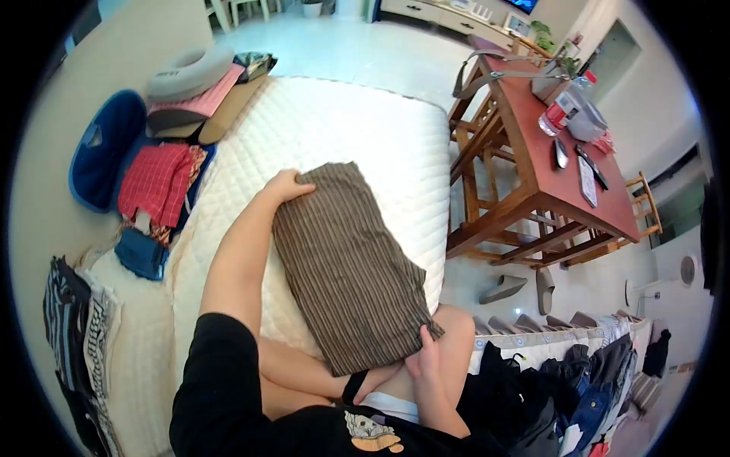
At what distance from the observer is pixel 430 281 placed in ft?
1.75

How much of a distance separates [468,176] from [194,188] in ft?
3.04

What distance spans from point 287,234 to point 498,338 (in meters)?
0.62

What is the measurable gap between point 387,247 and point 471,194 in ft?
1.62

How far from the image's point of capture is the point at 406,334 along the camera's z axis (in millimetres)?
449

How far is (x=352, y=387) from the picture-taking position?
1.524 feet

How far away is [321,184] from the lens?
52.4 cm

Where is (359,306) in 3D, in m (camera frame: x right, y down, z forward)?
(-0.009, 0.148, 0.476)

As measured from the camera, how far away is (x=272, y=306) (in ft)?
1.58

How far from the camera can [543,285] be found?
3.162ft

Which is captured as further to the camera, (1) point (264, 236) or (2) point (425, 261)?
(2) point (425, 261)

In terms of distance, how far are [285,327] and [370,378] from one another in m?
0.23

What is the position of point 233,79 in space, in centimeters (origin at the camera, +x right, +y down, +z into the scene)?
(-39.3, -47.1, 50.3)

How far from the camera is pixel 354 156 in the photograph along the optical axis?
585 mm

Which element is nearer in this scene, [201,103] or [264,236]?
[264,236]

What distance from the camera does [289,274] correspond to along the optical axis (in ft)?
1.55

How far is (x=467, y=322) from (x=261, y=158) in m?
0.67

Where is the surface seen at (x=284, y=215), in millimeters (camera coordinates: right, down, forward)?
(-171, -45, 484)

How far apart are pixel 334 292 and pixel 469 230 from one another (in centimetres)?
49.8

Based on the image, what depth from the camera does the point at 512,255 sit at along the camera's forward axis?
937mm
